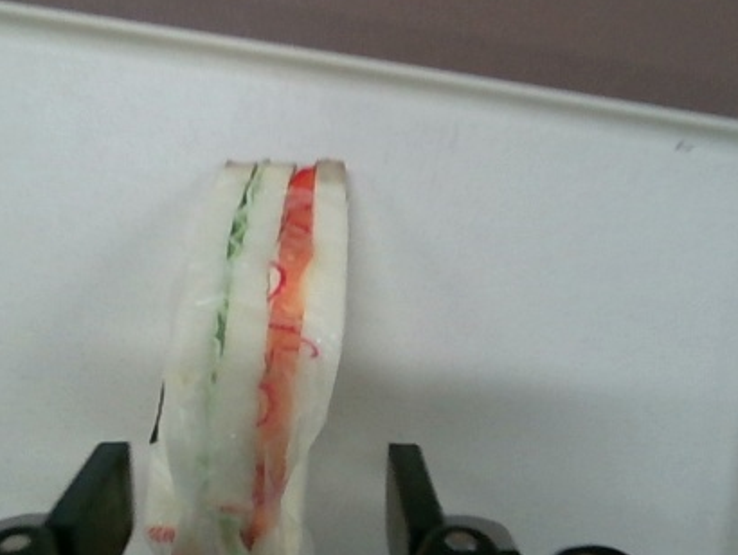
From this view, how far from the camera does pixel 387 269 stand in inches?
10.56

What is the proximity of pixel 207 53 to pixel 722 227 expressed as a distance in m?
0.21

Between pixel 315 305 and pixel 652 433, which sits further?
pixel 652 433

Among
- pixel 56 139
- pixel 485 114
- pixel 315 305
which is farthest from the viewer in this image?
pixel 485 114

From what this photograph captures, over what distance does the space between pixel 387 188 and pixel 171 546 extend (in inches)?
5.84

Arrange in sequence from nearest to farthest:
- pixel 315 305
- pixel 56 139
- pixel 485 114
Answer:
pixel 315 305
pixel 56 139
pixel 485 114

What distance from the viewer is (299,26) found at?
26.1cm

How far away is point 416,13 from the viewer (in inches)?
10.50

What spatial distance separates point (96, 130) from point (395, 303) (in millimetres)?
130

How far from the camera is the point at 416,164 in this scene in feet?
0.88

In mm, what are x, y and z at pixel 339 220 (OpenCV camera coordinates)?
(-9, -16, 196)

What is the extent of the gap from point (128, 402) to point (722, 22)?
0.28 metres

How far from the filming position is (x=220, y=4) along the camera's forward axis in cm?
25.7

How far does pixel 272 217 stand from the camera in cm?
19.0

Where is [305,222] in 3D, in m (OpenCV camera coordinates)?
(-0.018, -0.015, 0.190)

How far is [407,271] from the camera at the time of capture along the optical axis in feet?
0.88

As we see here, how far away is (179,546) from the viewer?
17.4cm

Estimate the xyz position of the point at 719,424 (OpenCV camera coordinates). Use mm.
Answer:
(138, 58, 288)

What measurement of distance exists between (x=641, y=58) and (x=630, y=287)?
90 mm

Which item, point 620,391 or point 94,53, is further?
point 620,391

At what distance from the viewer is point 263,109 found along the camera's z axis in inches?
10.19

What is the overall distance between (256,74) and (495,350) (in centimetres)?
13.9

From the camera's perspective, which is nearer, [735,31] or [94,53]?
[94,53]
